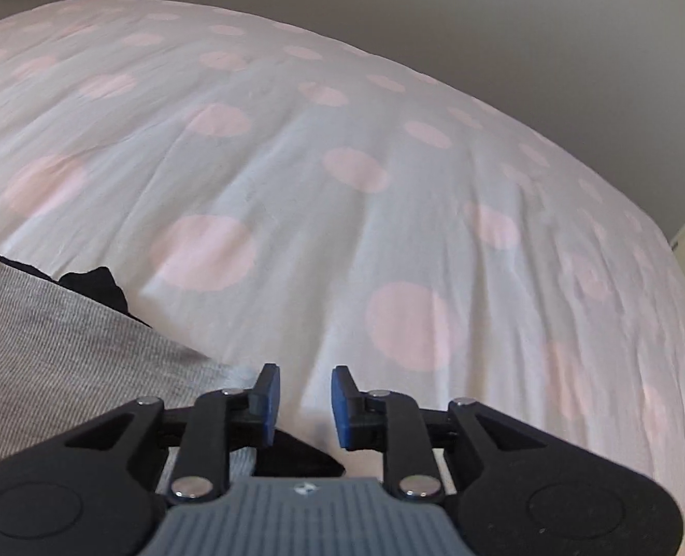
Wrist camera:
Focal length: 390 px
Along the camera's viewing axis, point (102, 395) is 0.133 m out.
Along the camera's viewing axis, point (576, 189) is 0.567 m out.
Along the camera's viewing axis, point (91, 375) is 0.137 m out.
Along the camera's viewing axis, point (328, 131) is 0.382 m out.
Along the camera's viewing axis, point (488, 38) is 1.170 m out.
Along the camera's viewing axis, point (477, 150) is 0.492 m out.
